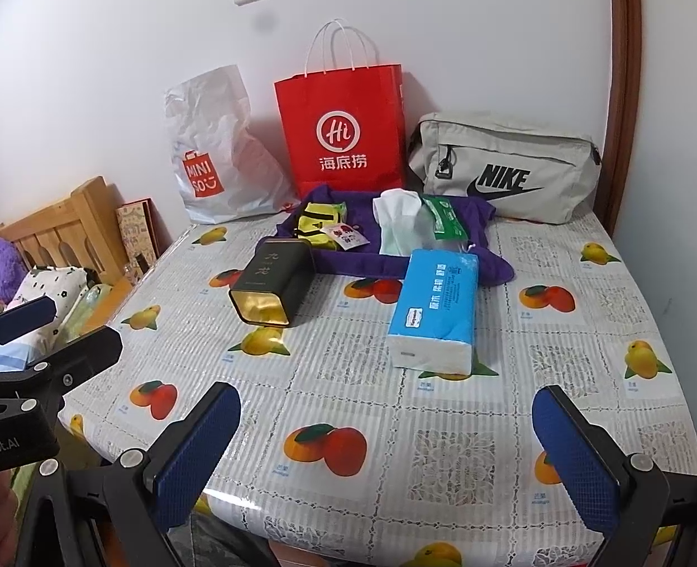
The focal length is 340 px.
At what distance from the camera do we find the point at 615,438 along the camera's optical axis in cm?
24.6

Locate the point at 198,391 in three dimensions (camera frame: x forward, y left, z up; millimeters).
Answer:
(389, 191, -133)

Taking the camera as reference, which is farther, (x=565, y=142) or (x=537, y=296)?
(x=565, y=142)

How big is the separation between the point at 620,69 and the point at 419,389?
761 millimetres

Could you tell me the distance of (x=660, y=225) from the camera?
460 millimetres

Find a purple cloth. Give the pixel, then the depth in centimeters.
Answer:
(358, 265), 50.4 centimeters

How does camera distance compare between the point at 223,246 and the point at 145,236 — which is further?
the point at 145,236

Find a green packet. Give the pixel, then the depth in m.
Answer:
(444, 217), 0.517 m

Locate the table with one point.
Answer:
(436, 444)

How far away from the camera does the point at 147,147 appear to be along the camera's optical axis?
831 mm

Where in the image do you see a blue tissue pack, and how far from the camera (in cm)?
(436, 310), 35.6 cm

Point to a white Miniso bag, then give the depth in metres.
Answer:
[218,153], 0.595 metres

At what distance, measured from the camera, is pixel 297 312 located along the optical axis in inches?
18.72

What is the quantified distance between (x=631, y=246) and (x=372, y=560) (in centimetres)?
79.2

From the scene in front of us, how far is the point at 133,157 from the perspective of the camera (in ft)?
2.817

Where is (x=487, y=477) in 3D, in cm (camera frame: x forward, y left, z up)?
(25.8, -12.2, -17.8)

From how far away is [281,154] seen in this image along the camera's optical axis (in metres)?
0.784

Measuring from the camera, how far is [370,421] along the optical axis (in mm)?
332

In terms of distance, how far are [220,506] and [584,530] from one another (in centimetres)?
34.4

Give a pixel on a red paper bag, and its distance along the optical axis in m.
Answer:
(344,131), 0.615 m

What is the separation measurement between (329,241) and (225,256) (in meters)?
0.220

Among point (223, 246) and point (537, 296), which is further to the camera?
point (223, 246)

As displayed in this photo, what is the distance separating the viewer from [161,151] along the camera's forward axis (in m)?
0.835
